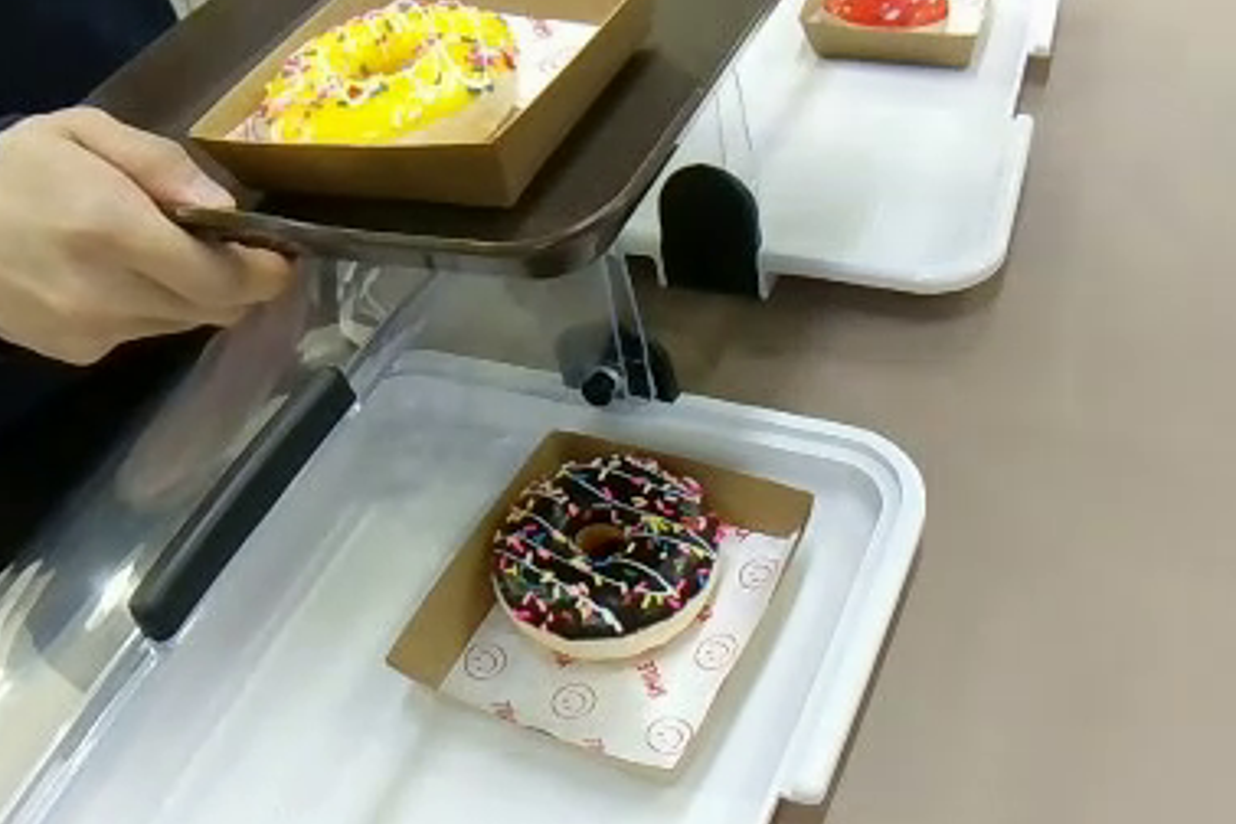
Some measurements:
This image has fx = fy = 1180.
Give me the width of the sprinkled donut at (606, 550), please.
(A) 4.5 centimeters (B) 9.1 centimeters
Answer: (B) 9.1 centimeters
